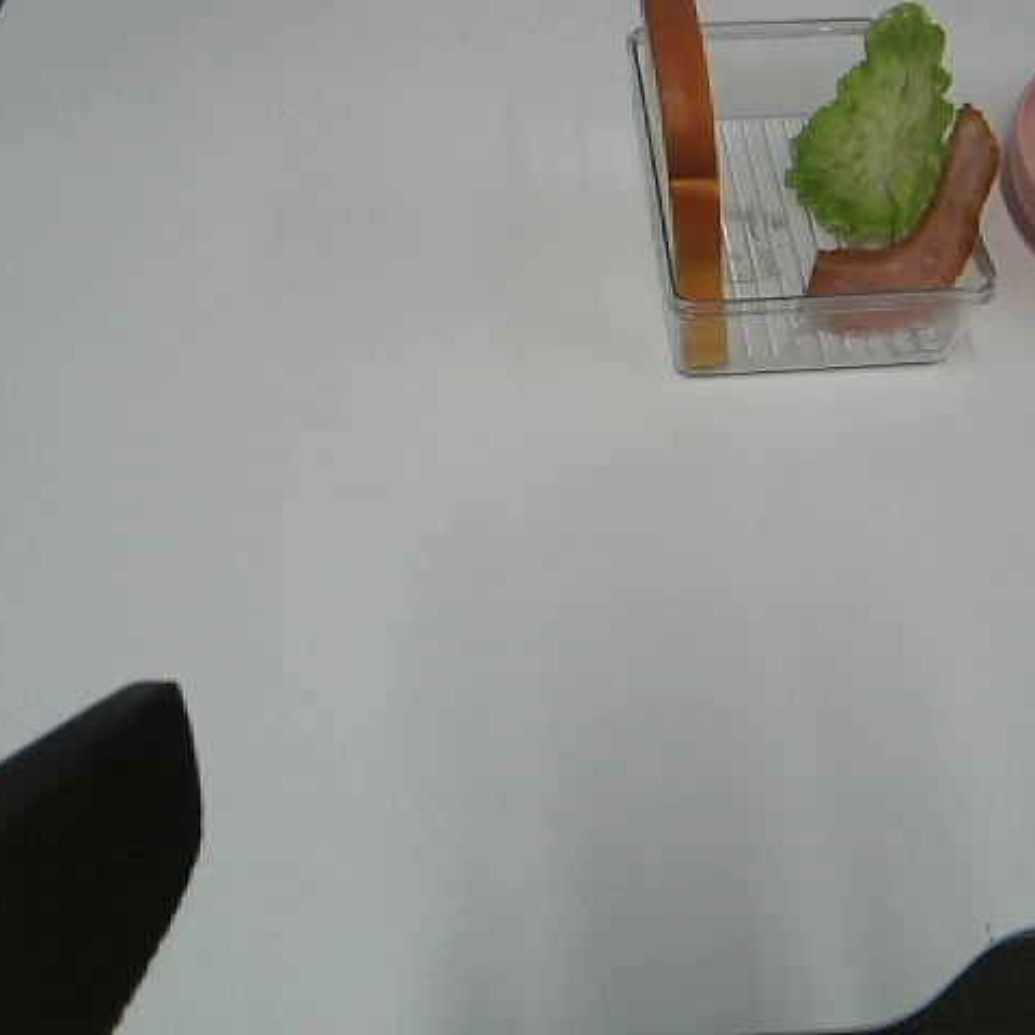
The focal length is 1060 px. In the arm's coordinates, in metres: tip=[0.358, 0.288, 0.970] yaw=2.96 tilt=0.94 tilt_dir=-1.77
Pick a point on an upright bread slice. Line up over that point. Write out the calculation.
Upright bread slice: at (686, 152)
Spot straight below the gripper: (576, 1011)
Offset right in the picture ≈ 0.029 m
Offset up in the picture ≈ 0.264 m
Picture right, in the arm's axes = (cos(yaw), sin(yaw)) = (cos(2.96), sin(2.96)) = (-0.984, 0.181)
Picture up, in the arm's axes = (-sin(yaw), cos(yaw)) = (-0.181, -0.984)
Move = offset right * picture right + offset up * picture up = 0.029 * (-0.984, 0.181) + 0.264 * (-0.181, -0.984) = (-0.076, -0.255) m
Goal = tip + move = (0.358, 0.288) + (-0.076, -0.255) = (0.282, 0.033) m
Distance to move = sqrt((-0.076)^2 + (-0.255)^2) = 0.266 m
Lined up to begin with (within 0.02 m)? 0.266 >= 0.02, so no
